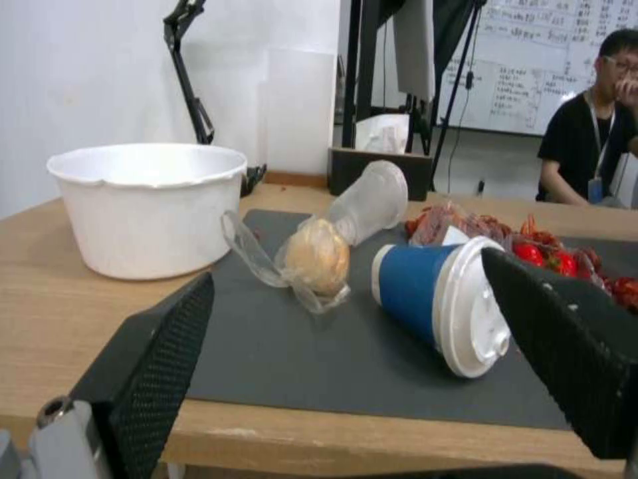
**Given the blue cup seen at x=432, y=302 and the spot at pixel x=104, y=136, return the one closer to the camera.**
The blue cup seen at x=432, y=302 is in front.

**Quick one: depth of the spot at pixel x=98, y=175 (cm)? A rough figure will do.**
About 44 cm.

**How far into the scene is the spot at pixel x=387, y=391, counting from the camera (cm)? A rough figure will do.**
The camera is 25 cm from the spot at pixel x=387, y=391.

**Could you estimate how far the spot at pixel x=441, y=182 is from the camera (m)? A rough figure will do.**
It's about 2.78 m away.

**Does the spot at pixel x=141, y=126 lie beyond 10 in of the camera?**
yes

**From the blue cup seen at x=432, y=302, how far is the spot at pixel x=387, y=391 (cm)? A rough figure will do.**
Just about 6 cm.

